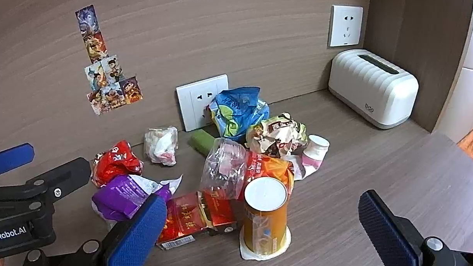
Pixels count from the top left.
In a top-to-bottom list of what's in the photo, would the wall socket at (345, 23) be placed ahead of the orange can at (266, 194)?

Yes

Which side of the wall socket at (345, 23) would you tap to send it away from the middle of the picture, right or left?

Left

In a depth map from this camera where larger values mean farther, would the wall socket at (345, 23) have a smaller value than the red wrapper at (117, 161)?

No

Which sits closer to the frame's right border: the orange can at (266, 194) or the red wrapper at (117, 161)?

The orange can

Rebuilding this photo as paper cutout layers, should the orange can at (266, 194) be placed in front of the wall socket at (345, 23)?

Yes

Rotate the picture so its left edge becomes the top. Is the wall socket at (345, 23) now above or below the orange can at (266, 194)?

Below

